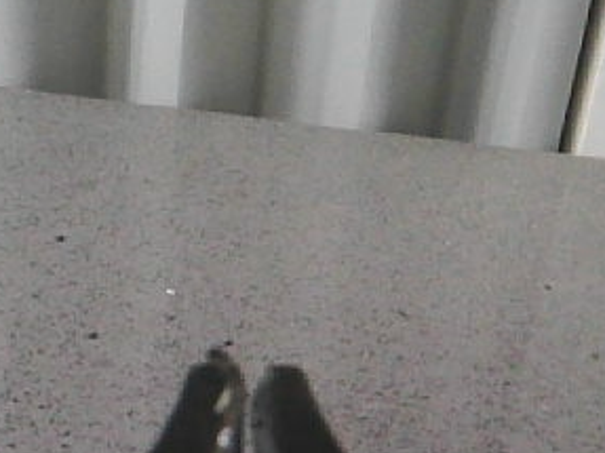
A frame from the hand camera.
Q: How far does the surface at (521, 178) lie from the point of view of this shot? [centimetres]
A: 67.2
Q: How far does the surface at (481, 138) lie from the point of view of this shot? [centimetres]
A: 73.7
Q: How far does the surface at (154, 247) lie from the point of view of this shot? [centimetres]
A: 53.2
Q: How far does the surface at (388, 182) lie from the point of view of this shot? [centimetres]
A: 64.2
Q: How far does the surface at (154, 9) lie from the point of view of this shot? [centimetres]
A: 69.3
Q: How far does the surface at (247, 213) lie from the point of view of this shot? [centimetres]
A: 58.0
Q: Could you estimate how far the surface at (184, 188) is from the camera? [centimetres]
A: 59.9
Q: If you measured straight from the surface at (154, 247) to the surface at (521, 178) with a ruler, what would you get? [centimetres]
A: 26.1
